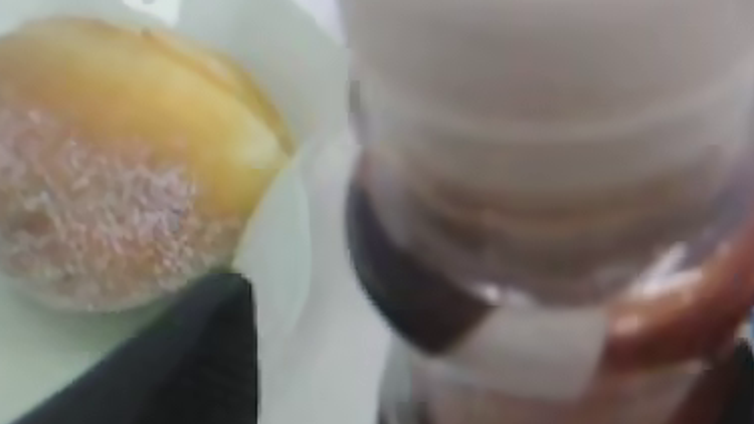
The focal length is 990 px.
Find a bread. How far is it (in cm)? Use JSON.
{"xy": [99, 153], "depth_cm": 20.8}
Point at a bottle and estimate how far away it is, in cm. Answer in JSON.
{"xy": [578, 302], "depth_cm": 7.3}
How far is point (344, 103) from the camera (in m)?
0.24
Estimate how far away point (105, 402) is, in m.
0.09
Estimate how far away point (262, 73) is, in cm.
26.1
